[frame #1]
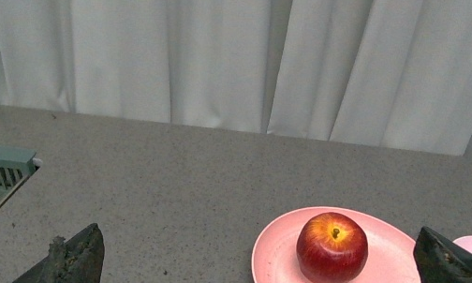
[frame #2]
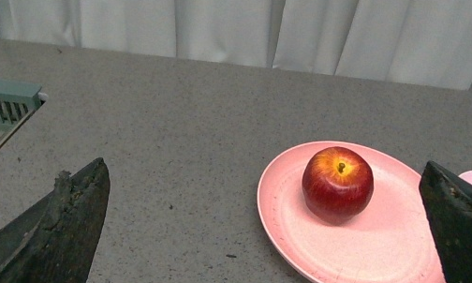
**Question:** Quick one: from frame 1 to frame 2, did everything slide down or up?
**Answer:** up

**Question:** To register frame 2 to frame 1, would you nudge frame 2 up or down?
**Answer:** down

